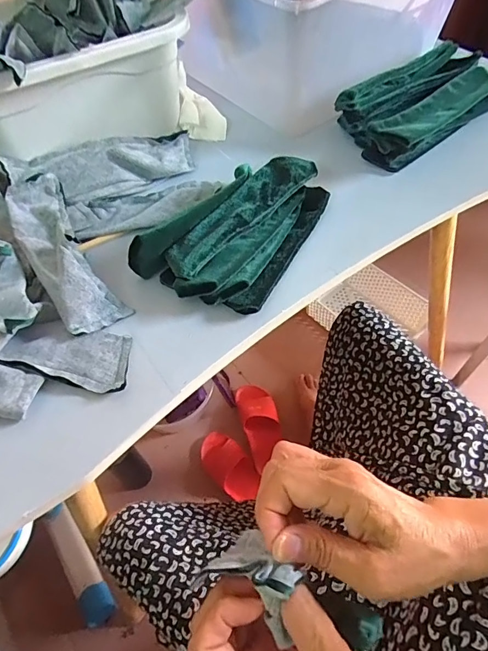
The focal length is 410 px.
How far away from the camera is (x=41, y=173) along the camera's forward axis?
1.278ft

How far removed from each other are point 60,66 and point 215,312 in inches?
9.46

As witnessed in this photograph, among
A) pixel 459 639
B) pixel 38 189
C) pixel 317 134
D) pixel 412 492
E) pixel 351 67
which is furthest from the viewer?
pixel 351 67

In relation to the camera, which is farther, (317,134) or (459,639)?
(317,134)

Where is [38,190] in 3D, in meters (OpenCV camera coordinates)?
(-0.193, -0.126, 0.386)

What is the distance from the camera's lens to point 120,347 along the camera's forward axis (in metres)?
0.32

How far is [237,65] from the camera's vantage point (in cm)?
48.6

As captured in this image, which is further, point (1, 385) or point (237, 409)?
point (237, 409)

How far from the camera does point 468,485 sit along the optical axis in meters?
0.40

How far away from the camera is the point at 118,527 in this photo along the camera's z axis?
512 mm

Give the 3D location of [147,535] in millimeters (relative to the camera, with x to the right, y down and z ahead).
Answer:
(-116, 252, 496)

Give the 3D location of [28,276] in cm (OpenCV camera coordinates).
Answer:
(-18.0, -4.1, 34.4)

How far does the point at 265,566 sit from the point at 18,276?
28.5cm

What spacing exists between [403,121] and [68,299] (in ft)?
1.24

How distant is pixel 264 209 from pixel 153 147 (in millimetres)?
161

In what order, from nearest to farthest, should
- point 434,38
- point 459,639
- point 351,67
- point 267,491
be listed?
point 267,491
point 459,639
point 434,38
point 351,67

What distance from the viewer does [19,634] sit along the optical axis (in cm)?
74.2

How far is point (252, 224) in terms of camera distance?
0.37 meters

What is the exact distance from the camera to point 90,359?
312mm

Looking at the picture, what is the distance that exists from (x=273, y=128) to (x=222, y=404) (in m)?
0.66

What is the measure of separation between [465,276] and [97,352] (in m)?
1.28

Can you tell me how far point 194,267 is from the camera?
1.098ft

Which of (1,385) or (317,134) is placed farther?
(317,134)
